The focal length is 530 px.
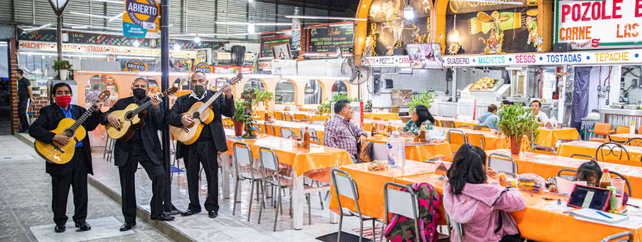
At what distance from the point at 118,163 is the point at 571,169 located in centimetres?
419

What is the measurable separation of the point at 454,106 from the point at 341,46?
484 cm

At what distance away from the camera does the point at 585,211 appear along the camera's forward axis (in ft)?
9.68

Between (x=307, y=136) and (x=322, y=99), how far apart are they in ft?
39.6

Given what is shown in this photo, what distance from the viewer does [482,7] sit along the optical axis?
13898 mm

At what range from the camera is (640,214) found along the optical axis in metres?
3.01

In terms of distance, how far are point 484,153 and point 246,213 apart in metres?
3.27

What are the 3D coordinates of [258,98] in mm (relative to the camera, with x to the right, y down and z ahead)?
(-1634, -579, 13727)

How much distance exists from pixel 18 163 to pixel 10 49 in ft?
26.7

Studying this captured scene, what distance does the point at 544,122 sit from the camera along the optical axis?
9.34 m

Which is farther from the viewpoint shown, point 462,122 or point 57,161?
point 462,122

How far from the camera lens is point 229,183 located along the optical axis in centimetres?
668

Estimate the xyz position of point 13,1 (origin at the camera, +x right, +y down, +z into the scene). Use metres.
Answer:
(-10.58, -4.12, 18.14)

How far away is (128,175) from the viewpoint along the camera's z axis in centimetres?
526

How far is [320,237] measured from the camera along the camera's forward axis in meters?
5.00

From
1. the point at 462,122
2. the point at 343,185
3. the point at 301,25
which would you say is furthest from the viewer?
the point at 301,25

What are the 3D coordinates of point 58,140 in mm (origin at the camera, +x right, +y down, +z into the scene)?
(-2494, 184, 5008)

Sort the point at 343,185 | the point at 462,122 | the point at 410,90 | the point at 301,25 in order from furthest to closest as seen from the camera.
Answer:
the point at 301,25
the point at 410,90
the point at 462,122
the point at 343,185

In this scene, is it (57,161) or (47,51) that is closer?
(57,161)

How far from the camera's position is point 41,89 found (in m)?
15.9

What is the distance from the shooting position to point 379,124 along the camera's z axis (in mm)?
8320

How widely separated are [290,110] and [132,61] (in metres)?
5.03

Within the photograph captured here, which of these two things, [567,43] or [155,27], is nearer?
[155,27]
